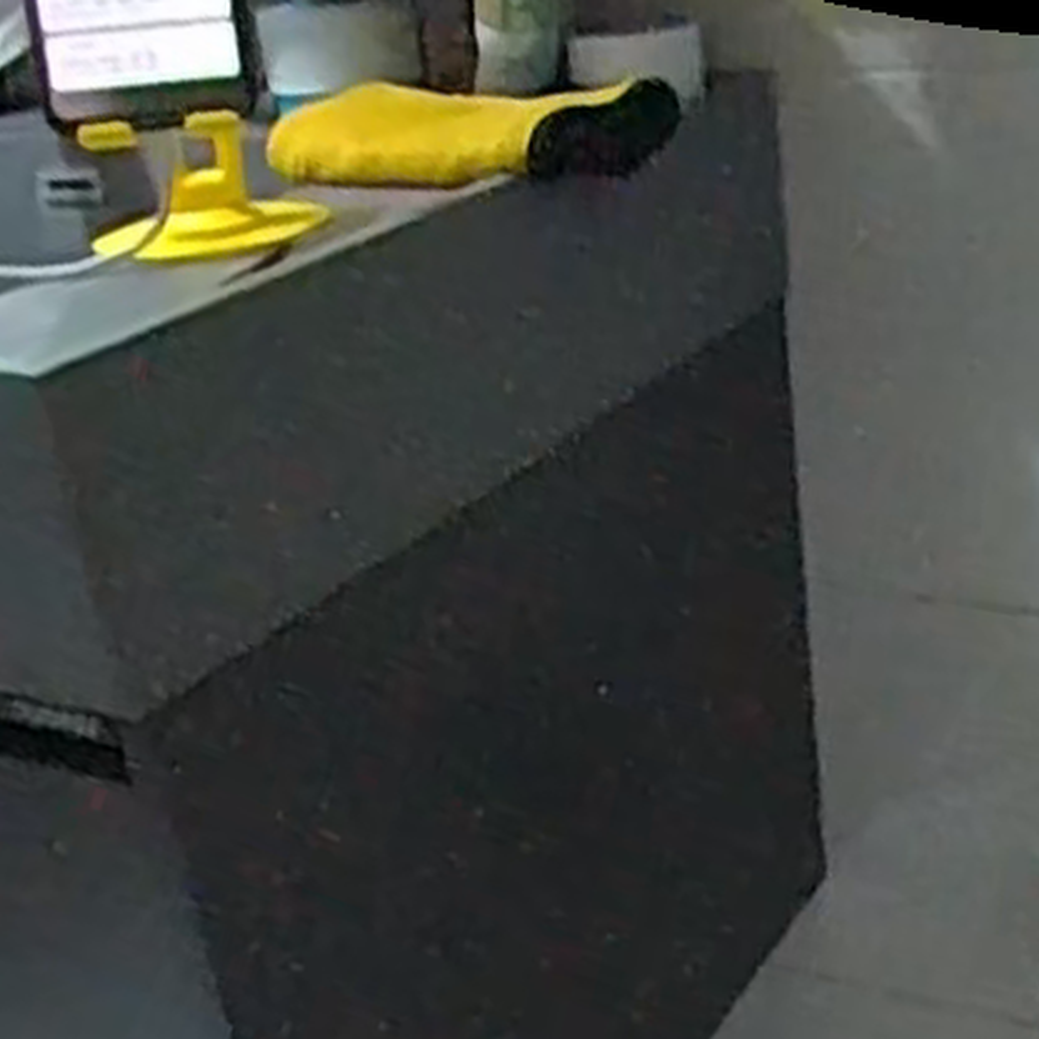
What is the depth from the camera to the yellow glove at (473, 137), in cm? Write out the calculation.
Edges: (265, 137), (676, 129)
Real size across the view: about 18.6 cm
Apparent size = sqrt((676 - 265)^2 + (137 - 129)^2) = 411 px
Focal length: about 1630 px
Distance from the camera = focal length * real size / apparent size = 1630 * 18.6 / 411 = 73.8 cm
